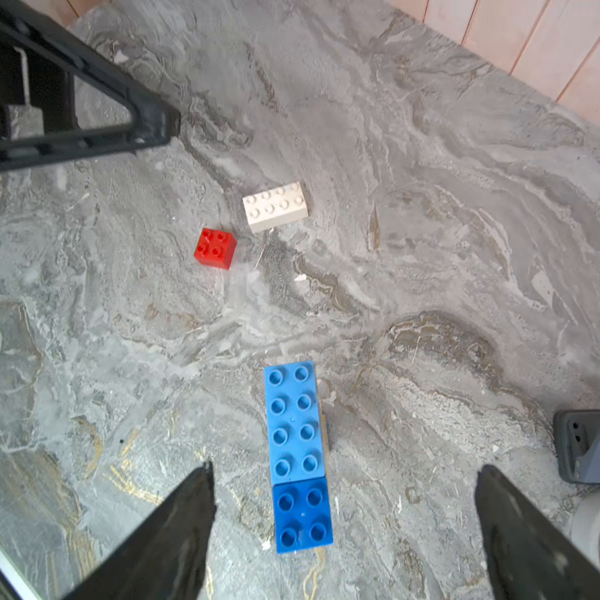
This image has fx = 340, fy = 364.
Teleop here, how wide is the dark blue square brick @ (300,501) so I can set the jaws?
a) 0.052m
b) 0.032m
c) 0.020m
b) 0.032m
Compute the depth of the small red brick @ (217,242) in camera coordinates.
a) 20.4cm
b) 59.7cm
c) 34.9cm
c) 34.9cm
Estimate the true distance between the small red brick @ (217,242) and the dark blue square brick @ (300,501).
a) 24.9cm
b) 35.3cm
a) 24.9cm
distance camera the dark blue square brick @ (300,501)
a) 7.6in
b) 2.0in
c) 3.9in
a) 7.6in
